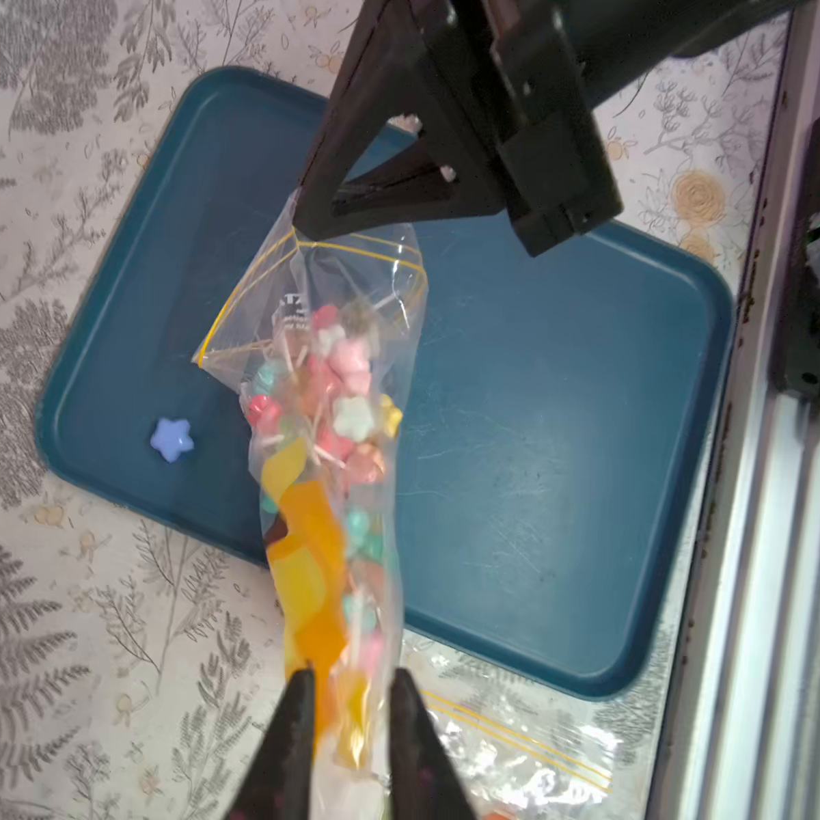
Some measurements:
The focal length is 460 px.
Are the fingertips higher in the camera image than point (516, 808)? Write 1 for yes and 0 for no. 1
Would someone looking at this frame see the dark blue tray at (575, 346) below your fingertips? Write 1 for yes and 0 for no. 0
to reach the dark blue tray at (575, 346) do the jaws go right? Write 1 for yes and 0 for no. 1
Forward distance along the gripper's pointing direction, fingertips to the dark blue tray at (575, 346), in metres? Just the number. 0.221
